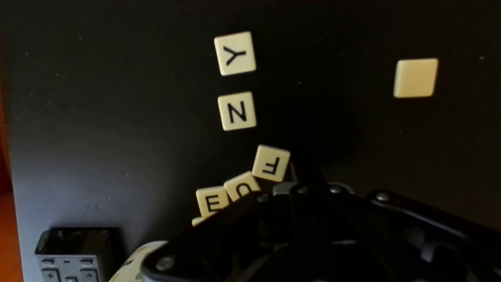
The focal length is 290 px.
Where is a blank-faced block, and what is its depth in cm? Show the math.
Position in the image: (416, 78)
Edges: (394, 78), (436, 78)
Size in pixels = 436 - 394 = 42 px
Actual size ≈ 2.1 cm
Depth = focal length · actual size / size in pixels = 290 · 2.1 / 42 = 14.5 cm
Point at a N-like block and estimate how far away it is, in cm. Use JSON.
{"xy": [236, 111], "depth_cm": 16.0}
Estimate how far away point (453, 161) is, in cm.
16.6
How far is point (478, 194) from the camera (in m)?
0.173
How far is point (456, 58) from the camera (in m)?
0.147
